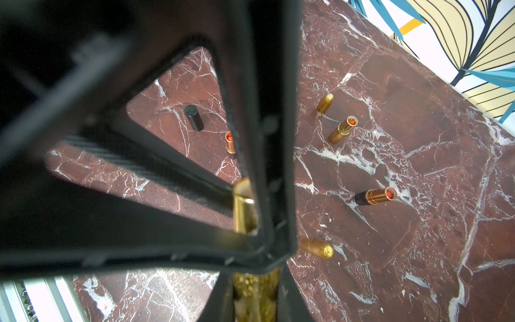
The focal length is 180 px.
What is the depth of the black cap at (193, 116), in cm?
28.9
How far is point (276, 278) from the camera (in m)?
0.072
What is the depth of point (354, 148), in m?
0.320
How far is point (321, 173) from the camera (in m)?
0.303
